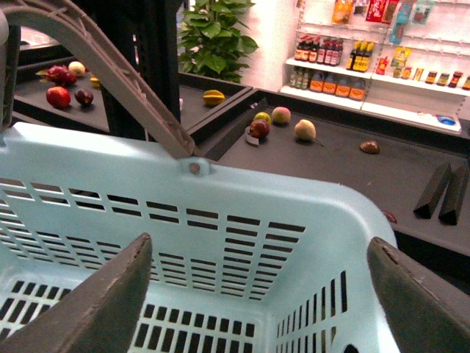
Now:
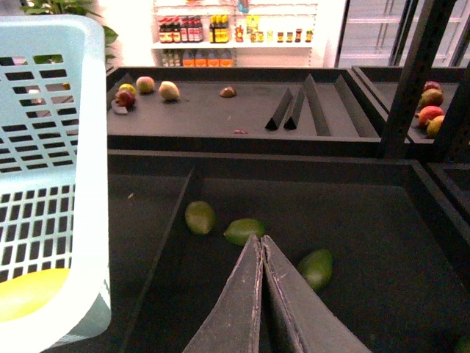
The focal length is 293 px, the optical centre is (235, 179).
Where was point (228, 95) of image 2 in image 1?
[370, 152]
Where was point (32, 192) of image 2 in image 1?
[190, 310]
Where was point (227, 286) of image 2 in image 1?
on the gripper
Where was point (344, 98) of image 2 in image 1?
out of view
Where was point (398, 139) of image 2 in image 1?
out of view
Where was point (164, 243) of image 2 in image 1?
out of view
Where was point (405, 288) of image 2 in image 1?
out of view
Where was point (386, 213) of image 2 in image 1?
out of view
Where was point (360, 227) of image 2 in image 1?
out of view
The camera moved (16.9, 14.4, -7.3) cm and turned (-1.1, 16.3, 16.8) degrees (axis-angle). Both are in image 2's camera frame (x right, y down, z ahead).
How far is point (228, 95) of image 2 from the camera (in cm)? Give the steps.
In image 1: (370, 152)
Lens distortion: small
Without the rotation = (370, 152) rotated by (1.1, -16.3, -16.8) degrees = (267, 125)
Shift in x = 267 - 228 = 39 px
Pixels from centre = 267 - 235 = 32 px
Depth = (focal length × move right - pixels from centre × move ahead) / shift = (293 × 16.9 - 32 × (-7.3)) / 39 = (4951.7 - (-233.6)) / 39 = 5185.3 / 39 = 133.0 cm
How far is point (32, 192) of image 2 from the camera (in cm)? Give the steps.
In image 1: (190, 310)
Lens distortion: small
Without the rotation = (190, 310) rotated by (1.1, -16.3, -16.8) degrees = (144, 332)
Shift in y = 332 - 192 = 140 px
Pixels from centre = 332 - 179 = 153 px
Depth = (focal length × move down - pixels from centre × move ahead) / shift = (293 × 14.4 - 153 × (-7.3)) / 140 = (4219.2 - (-1116.9)) / 140 = 5336.1 / 140 = 38.1 cm
